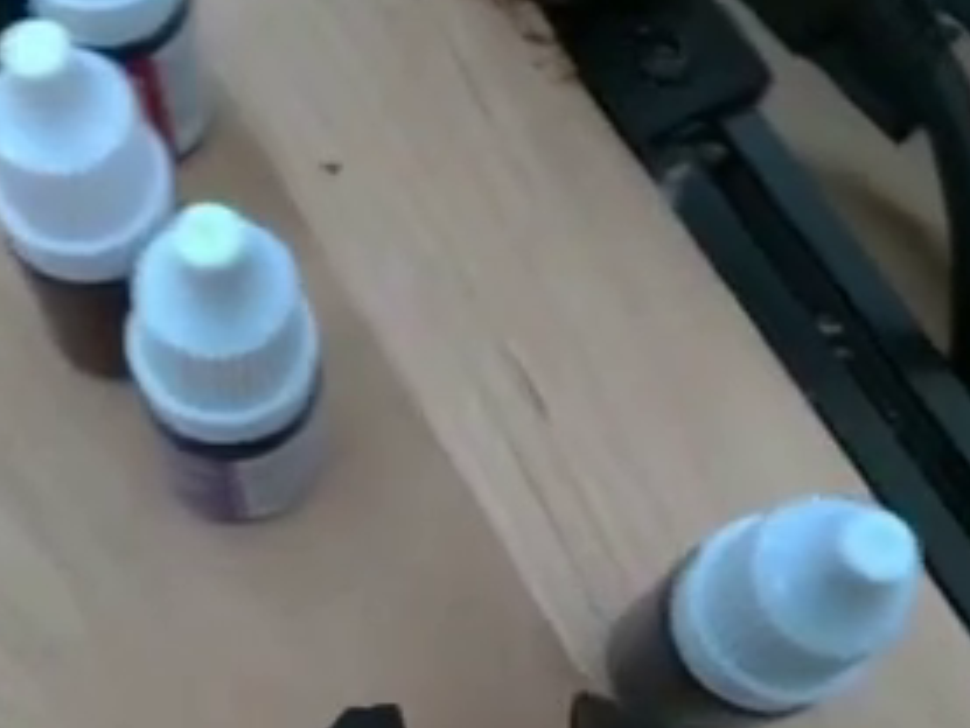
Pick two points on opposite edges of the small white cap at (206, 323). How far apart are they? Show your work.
Real size ≈ 1.6 cm
Edge pixels: (127, 323), (313, 323)
Apparent size = 313 − 127 = 186 px
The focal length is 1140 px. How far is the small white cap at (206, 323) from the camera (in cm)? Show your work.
Distance from the camera = focal length × real size ÷ apparent size = 1140 × 1.6 ÷ 186 = 9.8 cm
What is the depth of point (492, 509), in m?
0.138
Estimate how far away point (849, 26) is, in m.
0.130
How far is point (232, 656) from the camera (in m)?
0.130
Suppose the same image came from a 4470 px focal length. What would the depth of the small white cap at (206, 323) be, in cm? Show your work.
Distance from the camera = focal length × real size ÷ apparent size = 4470 × 1.6 ÷ 186 = 38.5 cm
